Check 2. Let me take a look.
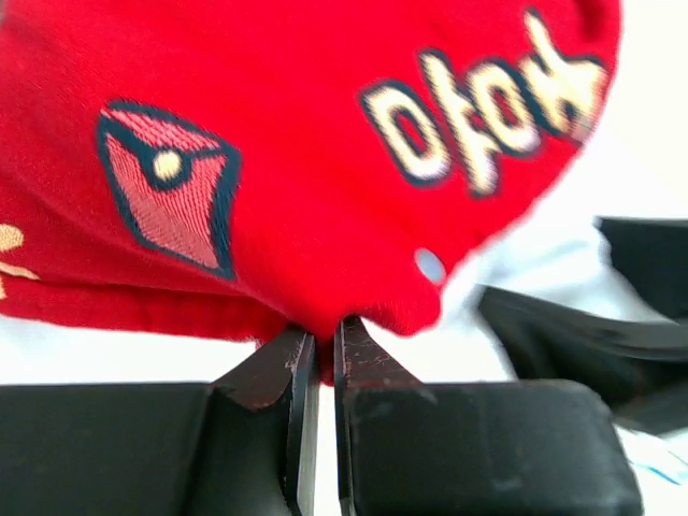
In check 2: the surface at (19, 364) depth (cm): 25.4
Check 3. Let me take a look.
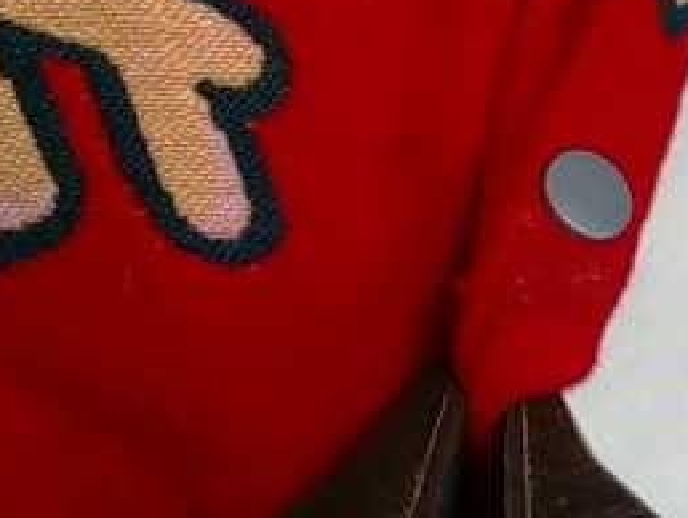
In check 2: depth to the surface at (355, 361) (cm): 9.0
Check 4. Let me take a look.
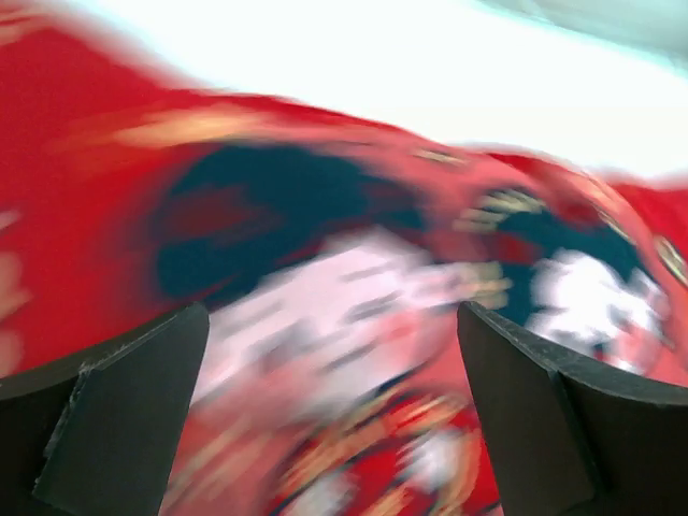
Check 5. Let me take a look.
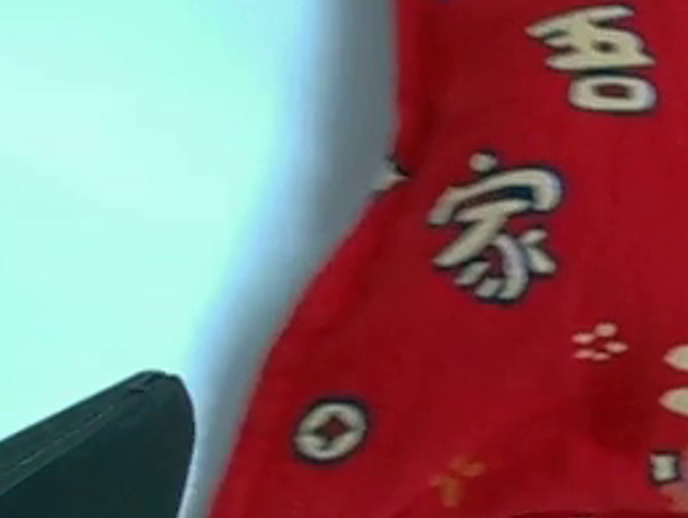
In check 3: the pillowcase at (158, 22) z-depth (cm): 14.5
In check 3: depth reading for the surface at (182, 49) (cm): 14.6
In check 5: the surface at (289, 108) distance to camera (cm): 63.0
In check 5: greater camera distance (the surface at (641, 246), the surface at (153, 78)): surface at (153, 78)
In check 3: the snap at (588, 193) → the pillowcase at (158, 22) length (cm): 6.2
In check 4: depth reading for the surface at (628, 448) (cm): 6.0
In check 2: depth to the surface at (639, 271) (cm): 22.3
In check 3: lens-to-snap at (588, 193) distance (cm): 14.6
